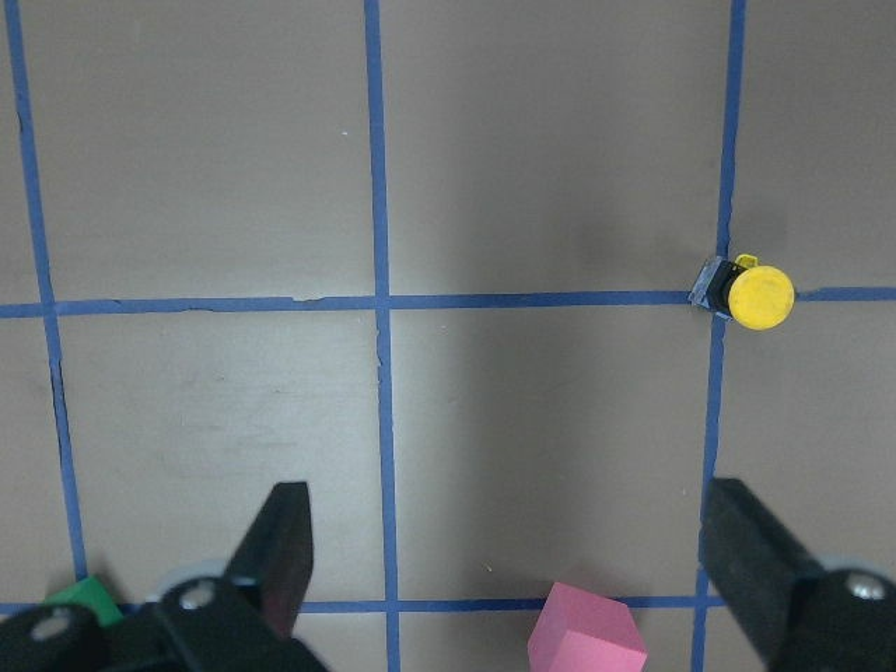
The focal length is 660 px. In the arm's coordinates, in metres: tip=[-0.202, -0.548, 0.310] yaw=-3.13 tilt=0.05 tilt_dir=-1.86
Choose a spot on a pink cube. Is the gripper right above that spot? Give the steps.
Pink cube: pixel (585, 630)
Going straight down, the gripper lands at: (478, 322)
Gap right in the picture: about 0.070 m
Gap up in the picture: about -0.205 m
Picture right, in the arm's axes = (cos(yaw), sin(yaw)) = (cos(-3.13), sin(-3.13)) = (-1.000, -0.012)
Picture up, in the arm's axes = (-sin(yaw), cos(yaw)) = (0.012, -1.000)
Move = gap right * picture right + gap up * picture up = 0.070 * (-1.000, -0.012) + (-0.205) * (0.012, -1.000) = (-0.072, 0.204) m
Goal = tip + move = (-0.202, -0.548) + (-0.072, 0.204) = (-0.274, -0.344) m
Distance to move = sqrt((-0.072)^2 + 0.204^2) = 0.216 m
Lined up (within 0.02 m)? 0.216 >= 0.02, so no
